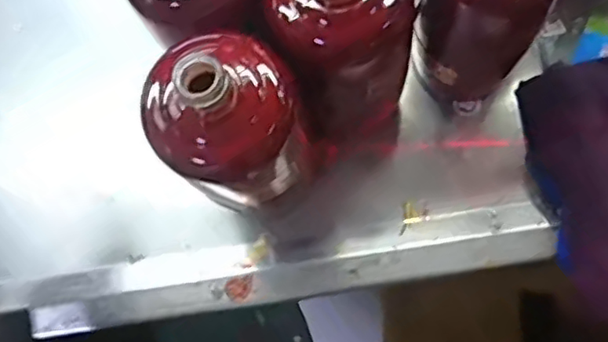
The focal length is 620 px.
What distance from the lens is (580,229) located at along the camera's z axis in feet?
1.274

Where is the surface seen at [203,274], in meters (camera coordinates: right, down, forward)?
(-0.070, 0.075, 0.458)

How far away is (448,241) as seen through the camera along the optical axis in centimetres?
44.4

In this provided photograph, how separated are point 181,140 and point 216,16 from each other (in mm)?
80

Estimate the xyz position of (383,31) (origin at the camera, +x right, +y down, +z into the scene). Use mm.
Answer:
(46, -78, 341)

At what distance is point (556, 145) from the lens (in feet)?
1.332

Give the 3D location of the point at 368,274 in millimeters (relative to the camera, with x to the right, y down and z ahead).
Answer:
(48, 75, 445)

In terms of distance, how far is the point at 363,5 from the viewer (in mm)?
328

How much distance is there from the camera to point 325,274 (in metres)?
0.450

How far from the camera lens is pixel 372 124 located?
0.463 metres

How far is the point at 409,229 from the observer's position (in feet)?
1.481

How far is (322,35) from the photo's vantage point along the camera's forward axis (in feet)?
1.093

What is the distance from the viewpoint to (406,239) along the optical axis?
1.469 feet

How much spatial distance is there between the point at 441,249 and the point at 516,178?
81mm

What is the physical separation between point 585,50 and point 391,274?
0.748 ft
